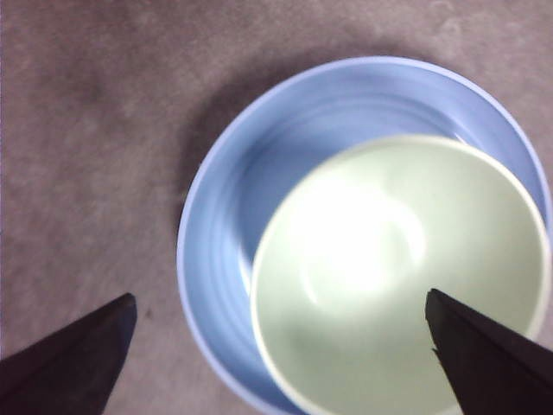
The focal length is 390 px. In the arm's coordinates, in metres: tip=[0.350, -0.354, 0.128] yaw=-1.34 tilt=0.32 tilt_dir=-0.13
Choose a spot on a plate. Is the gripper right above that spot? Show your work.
Plate: at (225, 225)
Going straight down, the gripper lands at: (272, 268)
Offset right in the image: about -0.022 m
Offset up in the image: about 0.015 m
Image right, in the arm's axes = (cos(yaw), sin(yaw)) = (cos(-1.34), sin(-1.34)) = (0.229, -0.973)
Image up, in the arm's axes = (-sin(yaw), cos(yaw)) = (0.973, 0.229)
Move = offset right * image right + offset up * image up = -0.022 * (0.229, -0.973) + 0.015 * (0.973, 0.229) = (0.010, 0.025) m
Target = tip + move = (0.350, -0.354) + (0.010, 0.025) = (0.360, -0.329) m
Distance to move = sqrt(0.010^2 + 0.025^2) = 0.027 m
Lined up (within 0.02 m)? 0.027 >= 0.02, so no
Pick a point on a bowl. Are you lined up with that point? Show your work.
Bowl: at (394, 277)
Going straight down, the gripper lands at: (272, 268)
Offset right in the image: about 0.072 m
Offset up in the image: about -0.016 m
Image right, in the arm's axes = (cos(yaw), sin(yaw)) = (cos(-1.34), sin(-1.34)) = (0.229, -0.973)
Image up, in the arm's axes = (-sin(yaw), cos(yaw)) = (0.973, 0.229)
Move = offset right * image right + offset up * image up = 0.072 * (0.229, -0.973) + (-0.016) * (0.973, 0.229) = (0.001, -0.074) m
Target = tip + move = (0.350, -0.354) + (0.001, -0.074) = (0.351, -0.428) m
Distance to move = sqrt(0.001^2 + (-0.074)^2) = 0.074 m
Lined up (within 0.02 m)? 0.074 >= 0.02, so no
